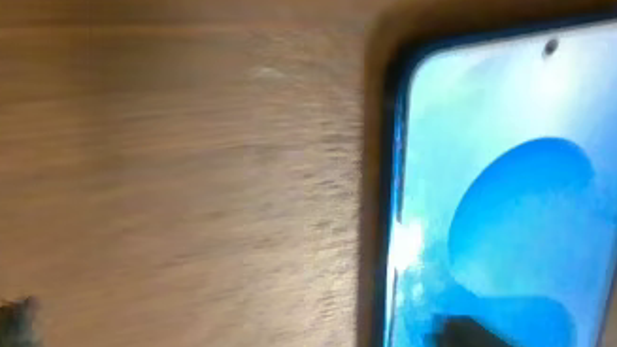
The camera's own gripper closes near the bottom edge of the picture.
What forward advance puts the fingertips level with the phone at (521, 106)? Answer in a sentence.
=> The along-axis distance from the fingertips to the phone at (521, 106) works out to 57 mm.
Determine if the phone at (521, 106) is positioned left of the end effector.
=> no
